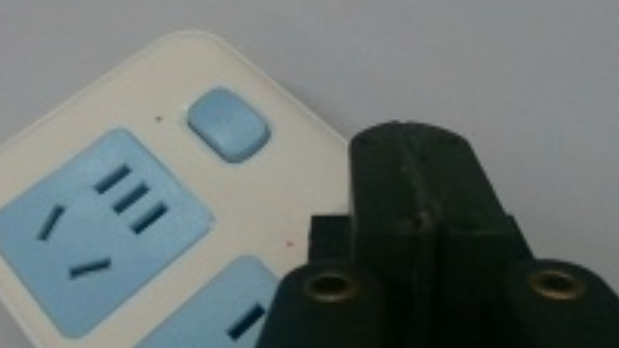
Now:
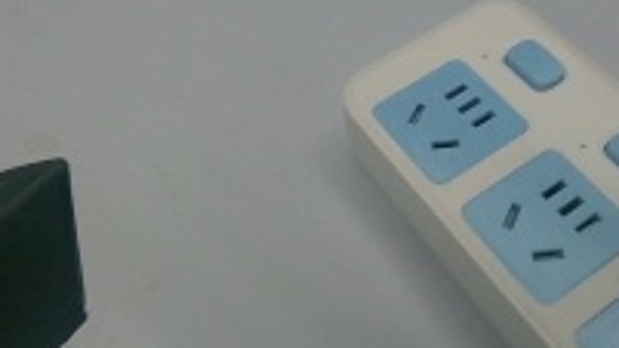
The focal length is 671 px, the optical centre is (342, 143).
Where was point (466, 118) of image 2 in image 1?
[124, 220]
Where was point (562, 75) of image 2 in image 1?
[264, 136]
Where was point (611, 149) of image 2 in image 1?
hidden
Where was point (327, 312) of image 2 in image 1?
out of view
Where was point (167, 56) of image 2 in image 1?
out of view
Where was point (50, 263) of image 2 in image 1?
on the gripper
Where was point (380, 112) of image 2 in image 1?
out of view
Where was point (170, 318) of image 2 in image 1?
out of view
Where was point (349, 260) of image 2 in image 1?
out of view
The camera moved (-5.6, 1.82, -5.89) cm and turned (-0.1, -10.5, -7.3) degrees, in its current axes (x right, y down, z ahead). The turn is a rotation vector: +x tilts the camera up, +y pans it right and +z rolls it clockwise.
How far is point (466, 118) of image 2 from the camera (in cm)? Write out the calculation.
Match in image 1: (124, 220)
Lens distortion: small
Without the rotation = (124, 220) rotated by (0.1, 10.5, 7.3) degrees = (246, 196)
Shift in x = 246 - 466 = -220 px
Pixels from centre = 246 - 342 = -96 px
Depth = (focal length * move right - pixels from centre * move ahead) / shift = (671 * (-5.6) - (-96) * (-5.89)) / (-220) = (-3757.6 - 565.44) / (-220) = -4323.04 / (-220) = 19.7 cm
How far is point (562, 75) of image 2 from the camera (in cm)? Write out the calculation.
Match in image 1: (264, 136)
Lens distortion: small
Without the rotation = (264, 136) rotated by (0.1, 10.5, 7.3) degrees = (389, 133)
Shift in x = 389 - 562 = -173 px
Pixels from centre = 389 - 342 = 47 px
Depth = (focal length * move right - pixels from centre * move ahead) / shift = (671 * (-5.6) - 47 * (-5.89)) / (-173) = (-3757.6 - (-276.83)) / (-173) = -3480.77 / (-173) = 20.1 cm
